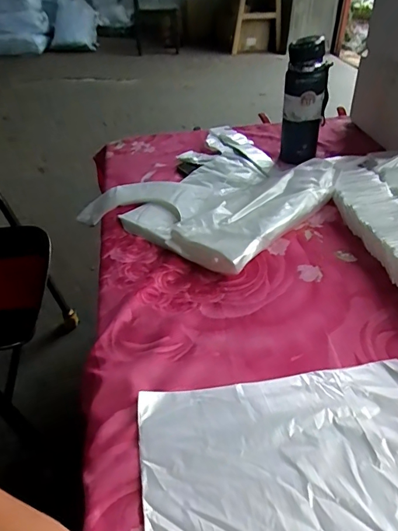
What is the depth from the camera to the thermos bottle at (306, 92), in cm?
84.5
